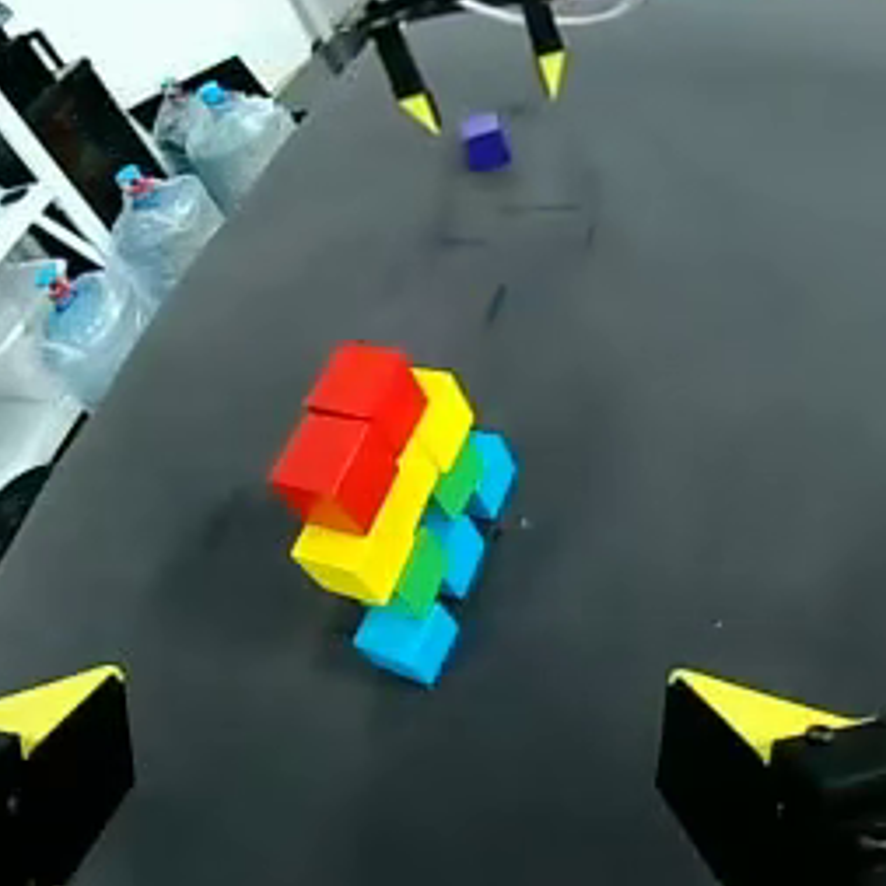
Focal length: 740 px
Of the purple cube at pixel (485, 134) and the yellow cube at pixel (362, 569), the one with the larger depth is the purple cube.
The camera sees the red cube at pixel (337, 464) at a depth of 25.2 cm.
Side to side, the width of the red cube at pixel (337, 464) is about 3.9 cm.
